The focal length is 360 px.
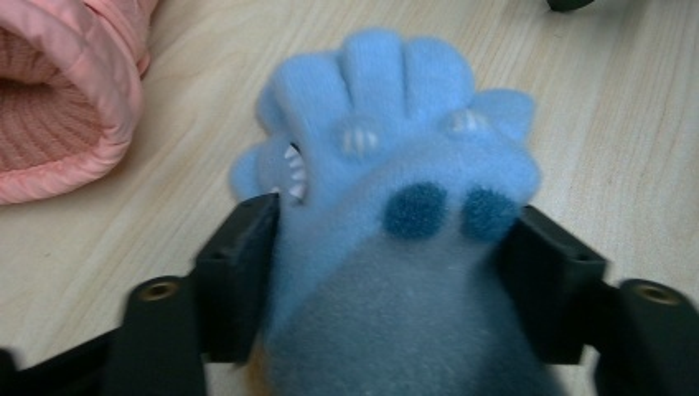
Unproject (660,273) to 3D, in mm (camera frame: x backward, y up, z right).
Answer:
(-107, -23, 94)

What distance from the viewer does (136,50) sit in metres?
0.115

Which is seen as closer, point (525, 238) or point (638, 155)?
point (525, 238)

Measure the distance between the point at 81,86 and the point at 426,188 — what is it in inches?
3.16

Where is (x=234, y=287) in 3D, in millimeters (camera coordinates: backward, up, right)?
(-65, -16, -21)

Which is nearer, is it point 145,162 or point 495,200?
point 495,200

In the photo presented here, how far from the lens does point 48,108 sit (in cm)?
9.5

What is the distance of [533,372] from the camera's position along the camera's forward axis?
0.216 feet

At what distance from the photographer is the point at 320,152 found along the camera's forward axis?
0.087 m

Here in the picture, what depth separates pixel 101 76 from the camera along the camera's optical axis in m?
0.082

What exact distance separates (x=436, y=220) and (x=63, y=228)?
0.114 metres

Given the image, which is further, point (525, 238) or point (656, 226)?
point (656, 226)

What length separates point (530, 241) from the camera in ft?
0.245

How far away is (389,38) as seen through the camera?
102 mm

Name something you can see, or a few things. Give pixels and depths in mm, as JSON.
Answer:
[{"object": "blue glove", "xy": [394, 165], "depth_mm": 79}, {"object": "pink glove", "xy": [56, 108], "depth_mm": 94}]

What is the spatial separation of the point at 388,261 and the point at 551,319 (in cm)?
3.3

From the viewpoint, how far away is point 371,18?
14.5cm
